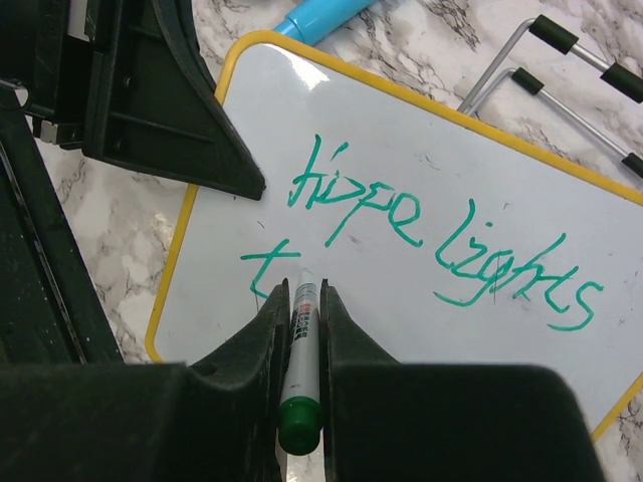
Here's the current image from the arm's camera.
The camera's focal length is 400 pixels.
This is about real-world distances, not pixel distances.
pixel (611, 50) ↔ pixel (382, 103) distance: 29cm
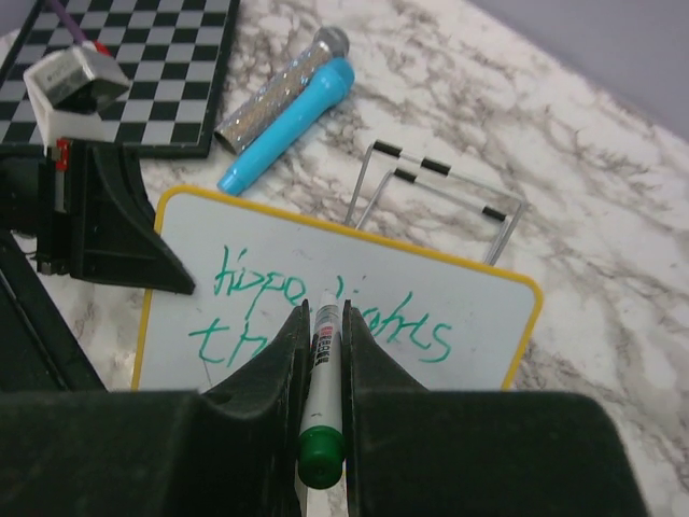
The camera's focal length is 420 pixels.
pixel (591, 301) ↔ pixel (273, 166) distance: 39cm
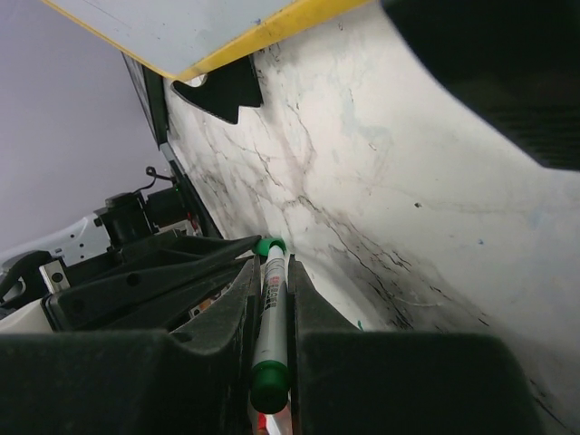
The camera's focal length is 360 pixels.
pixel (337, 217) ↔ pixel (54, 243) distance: 52cm
